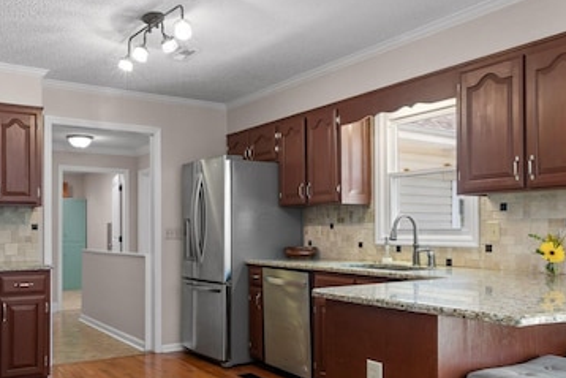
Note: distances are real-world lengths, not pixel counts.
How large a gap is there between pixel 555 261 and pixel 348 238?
76.4 inches

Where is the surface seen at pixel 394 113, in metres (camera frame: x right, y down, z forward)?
(0.84, -0.56, 4.38)

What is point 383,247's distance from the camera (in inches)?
175

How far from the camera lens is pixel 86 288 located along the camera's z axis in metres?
7.39

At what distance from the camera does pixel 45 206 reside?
4.79m

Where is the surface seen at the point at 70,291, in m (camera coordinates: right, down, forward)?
(-4.00, 1.94, 10.57)

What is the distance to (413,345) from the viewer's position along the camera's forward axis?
6.66 feet

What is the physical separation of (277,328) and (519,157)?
2317mm

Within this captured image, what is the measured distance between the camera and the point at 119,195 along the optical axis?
9256 mm

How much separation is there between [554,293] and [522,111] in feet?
3.78

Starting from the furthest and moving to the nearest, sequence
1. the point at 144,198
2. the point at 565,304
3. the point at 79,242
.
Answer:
the point at 79,242 → the point at 144,198 → the point at 565,304

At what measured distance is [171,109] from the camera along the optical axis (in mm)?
5670

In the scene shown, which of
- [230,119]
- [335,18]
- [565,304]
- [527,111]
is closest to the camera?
[565,304]

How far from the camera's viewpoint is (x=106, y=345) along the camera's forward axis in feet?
18.8

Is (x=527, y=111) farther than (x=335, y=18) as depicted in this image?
No

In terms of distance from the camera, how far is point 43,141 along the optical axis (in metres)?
4.83

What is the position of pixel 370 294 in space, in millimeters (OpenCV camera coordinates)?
(350, 425, 2261)

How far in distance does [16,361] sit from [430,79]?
3.57 m

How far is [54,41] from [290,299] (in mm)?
2520

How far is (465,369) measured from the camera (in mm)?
2022

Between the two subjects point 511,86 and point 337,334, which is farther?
point 511,86

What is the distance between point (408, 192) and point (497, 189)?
46.6 inches

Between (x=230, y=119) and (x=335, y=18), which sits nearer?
(x=335, y=18)
